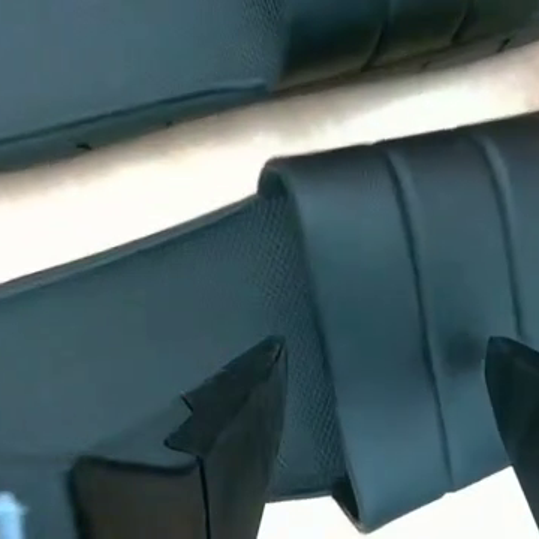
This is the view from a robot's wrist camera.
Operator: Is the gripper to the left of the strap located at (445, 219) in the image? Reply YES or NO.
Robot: YES
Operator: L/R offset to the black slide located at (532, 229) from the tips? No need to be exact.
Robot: 4 centimeters to the right
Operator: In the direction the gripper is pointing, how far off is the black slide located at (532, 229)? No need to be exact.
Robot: 2 centimeters
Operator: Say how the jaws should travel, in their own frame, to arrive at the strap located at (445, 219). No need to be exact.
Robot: 1 centimeter to the right / 3 centimeters up / 2 centimeters forward
